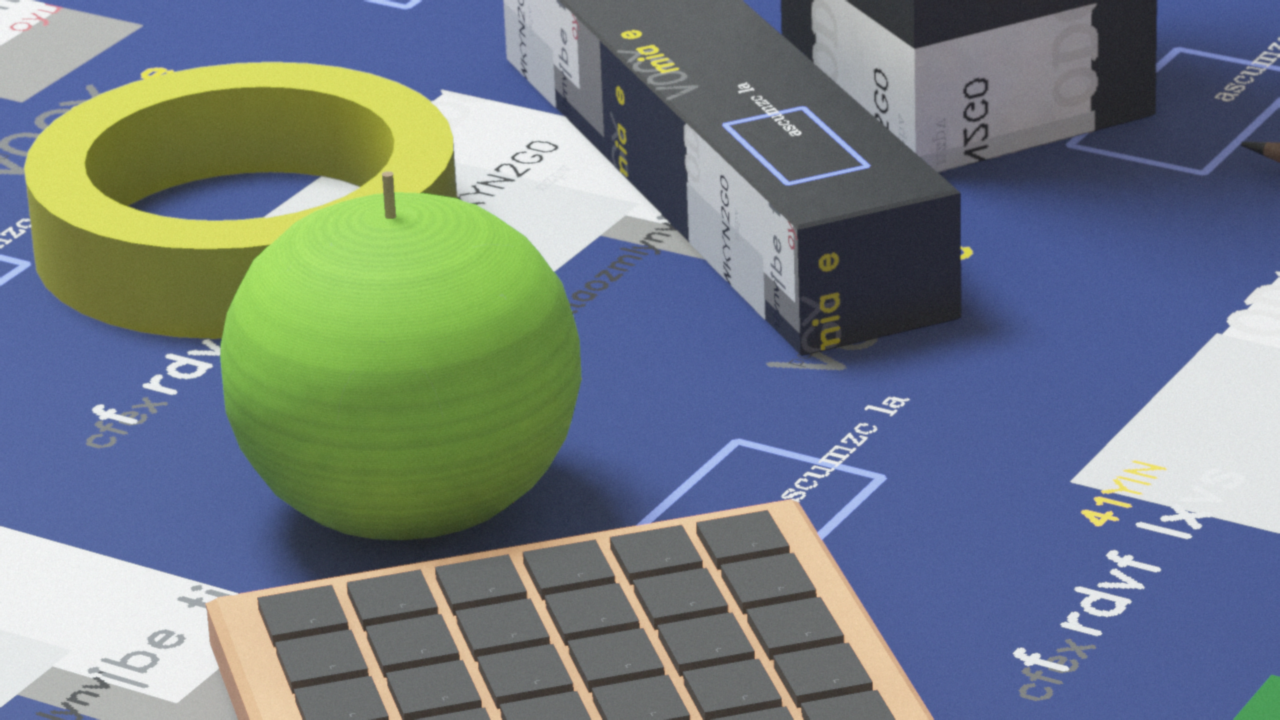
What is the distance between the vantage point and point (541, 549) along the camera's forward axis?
998 mm

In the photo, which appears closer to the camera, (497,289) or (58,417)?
(497,289)

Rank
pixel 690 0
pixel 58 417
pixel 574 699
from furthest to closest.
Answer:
pixel 690 0, pixel 58 417, pixel 574 699

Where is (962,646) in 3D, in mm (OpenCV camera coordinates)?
(67, 60, 989)

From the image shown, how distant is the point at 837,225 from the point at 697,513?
0.290 ft

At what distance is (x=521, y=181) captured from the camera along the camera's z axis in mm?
1194

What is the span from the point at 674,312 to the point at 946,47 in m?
0.105

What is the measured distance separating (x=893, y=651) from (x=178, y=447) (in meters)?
0.186

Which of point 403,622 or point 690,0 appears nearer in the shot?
point 403,622

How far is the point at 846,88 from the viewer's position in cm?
120.8

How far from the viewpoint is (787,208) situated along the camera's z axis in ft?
3.599

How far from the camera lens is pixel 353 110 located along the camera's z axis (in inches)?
46.62

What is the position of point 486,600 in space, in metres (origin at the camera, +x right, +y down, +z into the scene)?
(-0.032, 0.050, 0.981)

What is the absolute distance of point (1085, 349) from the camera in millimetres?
1103

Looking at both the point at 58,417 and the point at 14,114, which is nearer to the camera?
the point at 58,417

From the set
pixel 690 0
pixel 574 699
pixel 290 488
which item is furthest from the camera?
pixel 690 0

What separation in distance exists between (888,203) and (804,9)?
134 mm

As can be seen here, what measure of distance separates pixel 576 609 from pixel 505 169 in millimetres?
247

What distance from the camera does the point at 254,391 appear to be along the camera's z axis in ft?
3.306

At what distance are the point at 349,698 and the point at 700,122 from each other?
0.787 feet

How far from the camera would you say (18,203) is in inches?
46.99

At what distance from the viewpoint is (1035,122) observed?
3.923 feet

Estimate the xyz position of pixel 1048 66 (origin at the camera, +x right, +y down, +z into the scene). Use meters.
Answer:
(0.103, -0.074, 1.190)
